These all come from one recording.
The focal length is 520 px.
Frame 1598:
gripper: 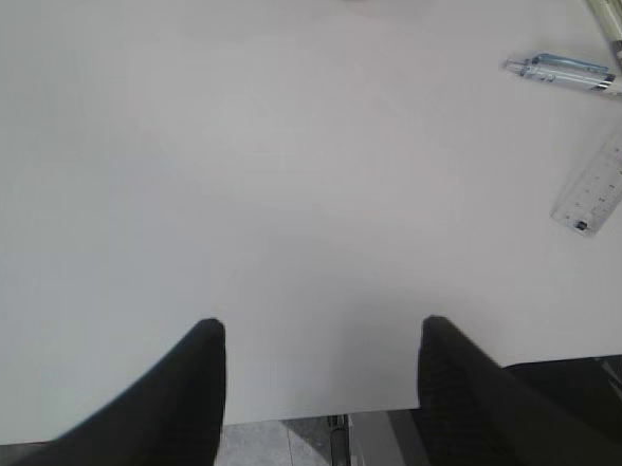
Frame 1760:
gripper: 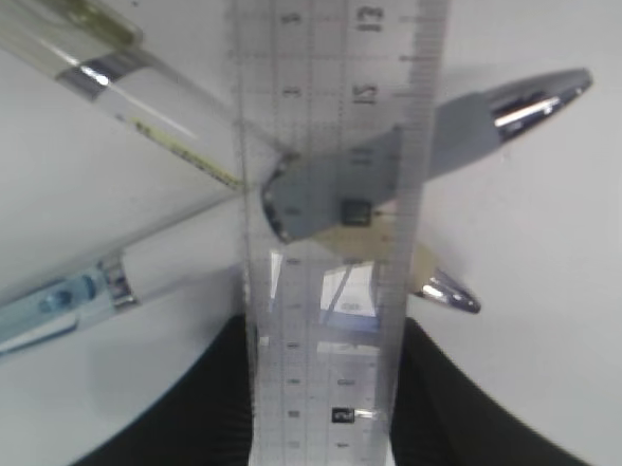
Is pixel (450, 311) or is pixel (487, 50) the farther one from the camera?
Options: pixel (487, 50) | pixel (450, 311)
pixel (450, 311)
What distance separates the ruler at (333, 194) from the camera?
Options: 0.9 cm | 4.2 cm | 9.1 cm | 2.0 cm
9.1 cm
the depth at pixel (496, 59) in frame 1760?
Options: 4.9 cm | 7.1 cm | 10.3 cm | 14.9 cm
10.3 cm
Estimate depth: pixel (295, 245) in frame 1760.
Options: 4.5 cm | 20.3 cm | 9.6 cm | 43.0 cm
9.6 cm
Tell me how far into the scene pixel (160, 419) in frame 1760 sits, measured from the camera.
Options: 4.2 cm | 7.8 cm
7.8 cm
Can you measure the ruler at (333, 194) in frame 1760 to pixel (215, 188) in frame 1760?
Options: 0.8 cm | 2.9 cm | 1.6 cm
2.9 cm
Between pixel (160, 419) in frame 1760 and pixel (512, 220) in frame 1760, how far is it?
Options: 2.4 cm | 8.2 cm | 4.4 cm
8.2 cm
